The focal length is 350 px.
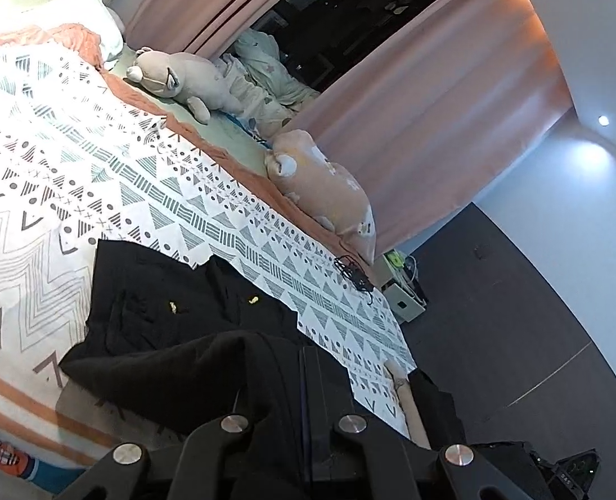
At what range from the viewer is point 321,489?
66 mm

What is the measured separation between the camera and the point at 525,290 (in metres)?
1.793

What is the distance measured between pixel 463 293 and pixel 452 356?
433 millimetres

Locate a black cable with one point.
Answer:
(354, 275)

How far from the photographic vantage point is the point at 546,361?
148.2 cm

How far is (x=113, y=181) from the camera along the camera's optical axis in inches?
23.76

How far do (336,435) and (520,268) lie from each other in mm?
2261

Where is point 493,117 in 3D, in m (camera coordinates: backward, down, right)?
(-1.805, -0.832, 1.158)

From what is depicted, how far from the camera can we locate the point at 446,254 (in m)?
2.375

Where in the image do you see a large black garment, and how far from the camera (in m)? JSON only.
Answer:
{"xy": [162, 314], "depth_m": 0.446}

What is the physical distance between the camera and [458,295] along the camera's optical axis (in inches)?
84.00

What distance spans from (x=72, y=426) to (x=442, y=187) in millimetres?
2185

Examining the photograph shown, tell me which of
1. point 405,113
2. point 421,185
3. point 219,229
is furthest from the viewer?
point 421,185

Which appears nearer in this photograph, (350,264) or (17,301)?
(17,301)

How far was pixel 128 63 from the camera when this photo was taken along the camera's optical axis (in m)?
1.098

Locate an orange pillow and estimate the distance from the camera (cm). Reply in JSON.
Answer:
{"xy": [326, 185], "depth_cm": 141.0}

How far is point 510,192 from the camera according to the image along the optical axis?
7.233 feet

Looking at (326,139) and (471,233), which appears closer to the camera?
(326,139)

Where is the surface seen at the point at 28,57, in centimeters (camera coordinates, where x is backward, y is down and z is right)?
(-46.8, -43.3, -58.5)

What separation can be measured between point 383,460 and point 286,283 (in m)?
0.817
